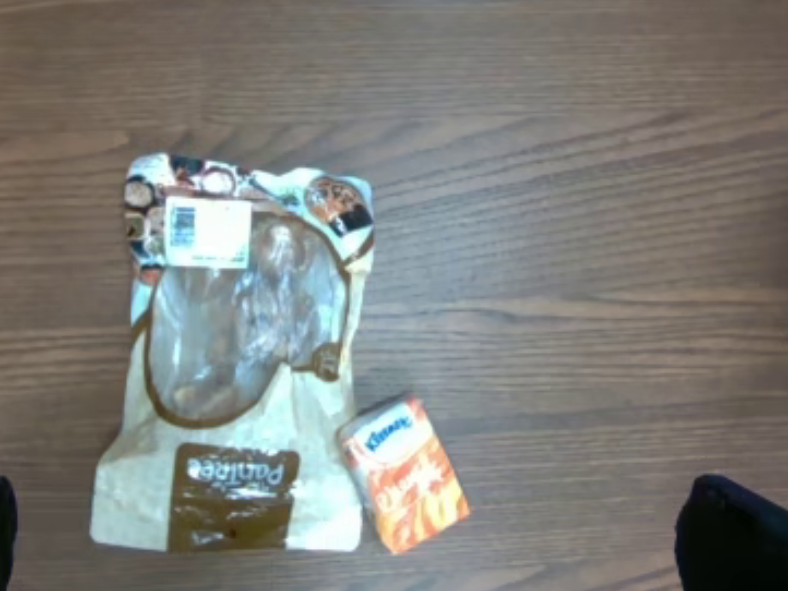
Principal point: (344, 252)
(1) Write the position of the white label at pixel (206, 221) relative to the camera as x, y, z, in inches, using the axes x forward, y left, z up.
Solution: (16.1, 3.2, 0.7)
